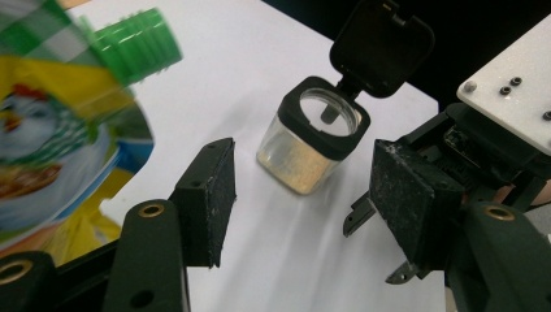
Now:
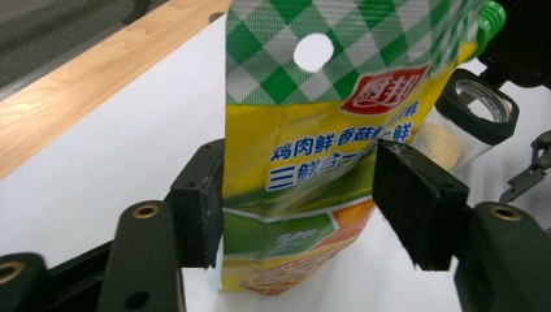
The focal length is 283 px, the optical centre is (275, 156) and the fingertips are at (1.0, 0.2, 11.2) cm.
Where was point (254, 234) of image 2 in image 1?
out of view
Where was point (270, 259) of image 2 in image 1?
out of view
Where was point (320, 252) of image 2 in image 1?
out of view
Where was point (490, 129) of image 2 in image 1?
[328, 143]
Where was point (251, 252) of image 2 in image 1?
out of view
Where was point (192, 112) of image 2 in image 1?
out of view
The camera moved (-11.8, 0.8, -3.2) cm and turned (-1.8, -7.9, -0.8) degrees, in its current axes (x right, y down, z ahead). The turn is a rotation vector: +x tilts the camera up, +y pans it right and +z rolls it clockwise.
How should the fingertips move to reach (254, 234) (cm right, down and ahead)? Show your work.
Match in image 1: out of view, so can't triangulate
Depth by eye ≈ 11.0 cm
Right of the camera = (x - centre x) · depth / focal length = (254 - 275) · 11.0 / 283 = -0.8 cm
Down from the camera = (y - centre y) · depth / focal length = (234 - 156) · 11.0 / 283 = 3.0 cm
From the fingertips = (right, down, depth) - fingertips = (-0.8, 3.0, 11.0) - (1.0, 0.2, 11.2) = (-1.8, 2.8, -0.2) cm
Would closing now pinch that exact spot? no
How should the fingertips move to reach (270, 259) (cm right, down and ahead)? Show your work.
Match in image 1: out of view, so can't triangulate
Depth by eye ≈ 14.7 cm
Right of the camera = (x - centre x) · depth / focal length = (270 - 275) · 14.7 / 283 = -0.3 cm
Down from the camera = (y - centre y) · depth / focal length = (259 - 156) · 14.7 / 283 = 5.4 cm
From the fingertips = (right, down, depth) - fingertips = (-0.3, 5.4, 14.7) - (1.0, 0.2, 11.2) = (-1.3, 5.2, 3.5) cm
Would closing now pinch that exact spot? no
